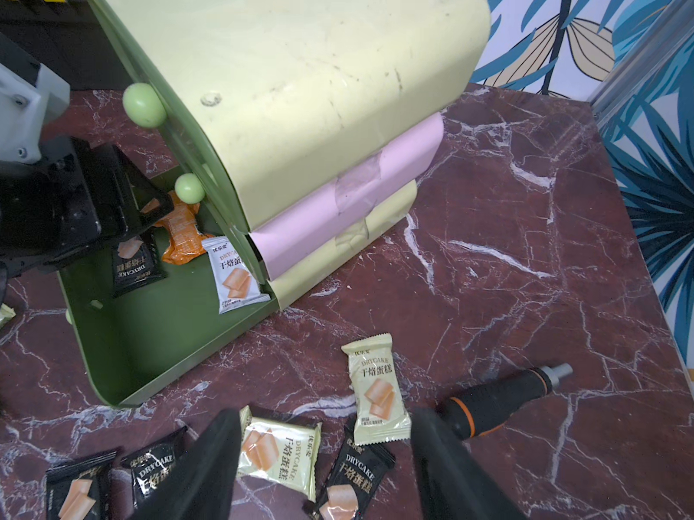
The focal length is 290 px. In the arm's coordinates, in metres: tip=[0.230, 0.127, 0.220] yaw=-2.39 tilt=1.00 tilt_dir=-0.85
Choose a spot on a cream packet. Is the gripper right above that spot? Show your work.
Cream packet: pixel (384, 423)
Where the gripper would land: (315, 434)
Offset right in the image ≈ 0.063 m
Offset up in the image ≈ 0.008 m
Image right, in the arm's axes = (cos(yaw), sin(yaw)) = (cos(-2.39), sin(-2.39)) = (-0.731, -0.683)
Image up, in the arm's axes = (-sin(yaw), cos(yaw)) = (0.683, -0.731)
Move = offset right × image right + offset up × image up = 0.063 × (-0.731, -0.683) + 0.008 × (0.683, -0.731) = (-0.041, -0.049) m
Target = tip + move = (0.230, 0.127) + (-0.041, -0.049) = (0.189, 0.078) m
Length of the move = √((-0.041)² + (-0.049)²) = 0.064 m
Lined up (within 0.02 m)? 0.064 ≥ 0.02, so no
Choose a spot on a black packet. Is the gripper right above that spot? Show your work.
Black packet: pixel (150, 463)
Where the gripper would land: (315, 434)
Offset right in the image ≈ -0.140 m
Offset up in the image ≈ -0.021 m
Image right, in the arm's axes = (cos(yaw), sin(yaw)) = (cos(-2.39), sin(-2.39)) = (-0.731, -0.683)
Image up, in the arm's axes = (-sin(yaw), cos(yaw)) = (0.683, -0.731)
Move = offset right × image right + offset up × image up = -0.140 × (-0.731, -0.683) + (-0.021) × (0.683, -0.731) = (0.088, 0.111) m
Target = tip + move = (0.230, 0.127) + (0.088, 0.111) = (0.318, 0.238) m
Length of the move = √(0.088² + 0.111²) = 0.142 m
Lined up (within 0.02 m)? 0.142 ≥ 0.02, so no
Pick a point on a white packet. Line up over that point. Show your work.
White packet: pixel (237, 287)
Where the gripper would land: (315, 434)
Offset right in the image ≈ -0.088 m
Offset up in the image ≈ 0.126 m
Image right, in the arm's axes = (cos(yaw), sin(yaw)) = (cos(-2.39), sin(-2.39)) = (-0.731, -0.683)
Image up, in the arm's axes = (-sin(yaw), cos(yaw)) = (0.683, -0.731)
Move = offset right × image right + offset up × image up = -0.088 × (-0.731, -0.683) + 0.126 × (0.683, -0.731) = (0.150, -0.032) m
Target = tip + move = (0.230, 0.127) + (0.150, -0.032) = (0.380, 0.095) m
Length of the move = √(0.150² + (-0.032)²) = 0.153 m
Already lined up (within 0.02 m)? 0.153 ≥ 0.02, so no
